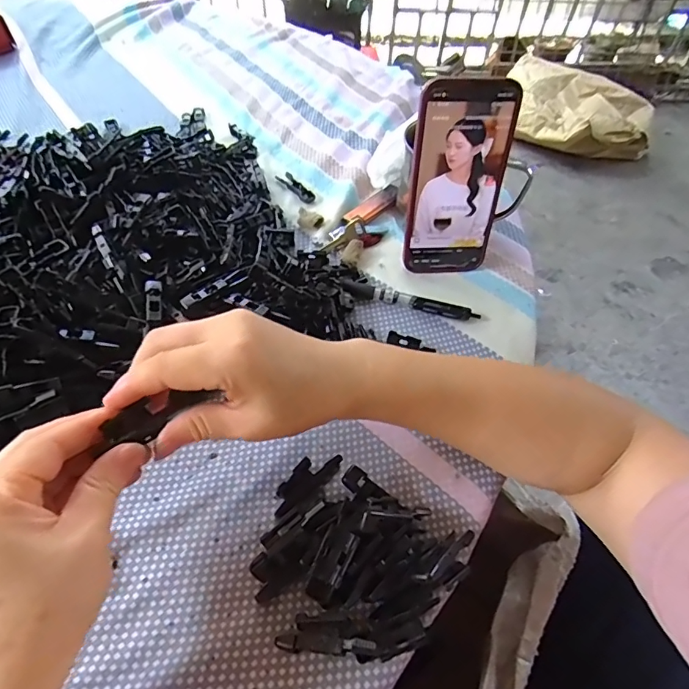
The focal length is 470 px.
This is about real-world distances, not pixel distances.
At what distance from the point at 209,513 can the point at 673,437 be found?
29.8 cm

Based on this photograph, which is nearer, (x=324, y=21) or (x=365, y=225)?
(x=365, y=225)

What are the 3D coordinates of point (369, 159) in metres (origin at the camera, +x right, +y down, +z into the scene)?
(0.028, -0.204, 0.519)

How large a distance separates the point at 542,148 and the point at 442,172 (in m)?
2.10

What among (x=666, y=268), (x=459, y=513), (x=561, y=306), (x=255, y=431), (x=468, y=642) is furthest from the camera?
(x=666, y=268)

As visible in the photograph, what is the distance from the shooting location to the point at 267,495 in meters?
0.31

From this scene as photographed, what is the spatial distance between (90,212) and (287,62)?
452 millimetres

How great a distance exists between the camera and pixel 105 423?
23.6 centimetres

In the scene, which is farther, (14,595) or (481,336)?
(481,336)

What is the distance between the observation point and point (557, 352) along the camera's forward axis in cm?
144.9

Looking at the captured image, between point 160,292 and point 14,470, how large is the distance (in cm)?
18.5

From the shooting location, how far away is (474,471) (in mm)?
326

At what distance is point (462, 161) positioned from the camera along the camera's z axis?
37.8 centimetres

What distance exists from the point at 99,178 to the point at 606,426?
0.46 meters

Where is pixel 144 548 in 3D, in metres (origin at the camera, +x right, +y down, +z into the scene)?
(-0.122, 0.125, 0.287)

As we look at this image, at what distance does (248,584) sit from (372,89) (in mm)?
649

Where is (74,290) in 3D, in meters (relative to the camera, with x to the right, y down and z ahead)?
(-0.194, -0.039, 0.338)

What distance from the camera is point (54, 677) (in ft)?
0.62

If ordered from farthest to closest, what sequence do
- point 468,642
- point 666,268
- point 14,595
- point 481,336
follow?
point 666,268 → point 468,642 → point 481,336 → point 14,595

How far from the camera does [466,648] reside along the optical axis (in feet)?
2.05

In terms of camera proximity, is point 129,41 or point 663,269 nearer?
point 129,41

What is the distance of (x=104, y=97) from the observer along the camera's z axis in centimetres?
62.2

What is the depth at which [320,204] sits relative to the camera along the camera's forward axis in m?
0.50
